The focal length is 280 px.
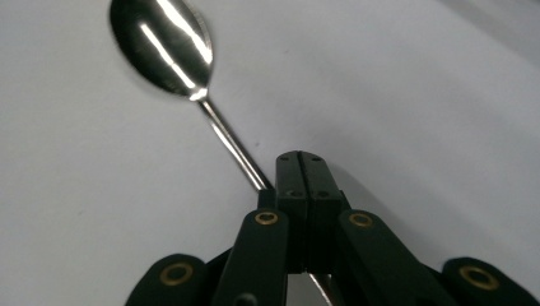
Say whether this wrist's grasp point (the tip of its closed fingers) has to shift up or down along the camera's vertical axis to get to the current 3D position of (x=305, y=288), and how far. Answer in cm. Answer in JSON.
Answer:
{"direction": "down", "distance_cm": 3.4}

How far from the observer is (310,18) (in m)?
0.127

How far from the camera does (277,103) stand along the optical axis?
0.119 metres

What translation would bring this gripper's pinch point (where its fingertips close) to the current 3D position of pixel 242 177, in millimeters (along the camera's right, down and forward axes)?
(-20, 1, 0)

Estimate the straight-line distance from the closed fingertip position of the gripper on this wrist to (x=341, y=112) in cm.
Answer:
3.4

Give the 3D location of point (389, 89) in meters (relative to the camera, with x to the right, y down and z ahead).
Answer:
(0.052, -0.028, 0.118)

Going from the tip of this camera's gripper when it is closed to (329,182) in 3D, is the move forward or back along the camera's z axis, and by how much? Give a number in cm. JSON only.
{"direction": "back", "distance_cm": 3.1}

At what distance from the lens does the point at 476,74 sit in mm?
119

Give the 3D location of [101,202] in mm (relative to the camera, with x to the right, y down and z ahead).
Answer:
(-69, 20, 113)

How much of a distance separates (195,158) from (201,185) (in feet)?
0.038

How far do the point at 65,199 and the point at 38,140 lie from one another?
3.0 centimetres

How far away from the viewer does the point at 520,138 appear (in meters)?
0.112

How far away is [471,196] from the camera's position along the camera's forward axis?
0.354 feet

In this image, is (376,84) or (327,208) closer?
(327,208)

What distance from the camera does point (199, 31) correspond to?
10.4cm

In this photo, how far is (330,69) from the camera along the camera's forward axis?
0.398 feet

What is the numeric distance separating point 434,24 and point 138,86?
0.448 ft

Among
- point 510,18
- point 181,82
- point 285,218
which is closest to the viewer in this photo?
point 285,218

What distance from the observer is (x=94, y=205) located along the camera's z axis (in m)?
0.112

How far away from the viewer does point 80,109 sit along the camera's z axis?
122 millimetres

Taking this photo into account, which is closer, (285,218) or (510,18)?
(285,218)

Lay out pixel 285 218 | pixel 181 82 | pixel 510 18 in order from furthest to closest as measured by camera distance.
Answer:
pixel 510 18 > pixel 181 82 > pixel 285 218

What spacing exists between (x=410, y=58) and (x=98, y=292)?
0.160m

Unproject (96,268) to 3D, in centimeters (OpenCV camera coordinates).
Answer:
(-6.8, 4.5, 10.7)

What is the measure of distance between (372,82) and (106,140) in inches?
4.62

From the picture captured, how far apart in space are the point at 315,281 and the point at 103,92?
0.384 feet

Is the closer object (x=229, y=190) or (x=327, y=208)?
(x=327, y=208)
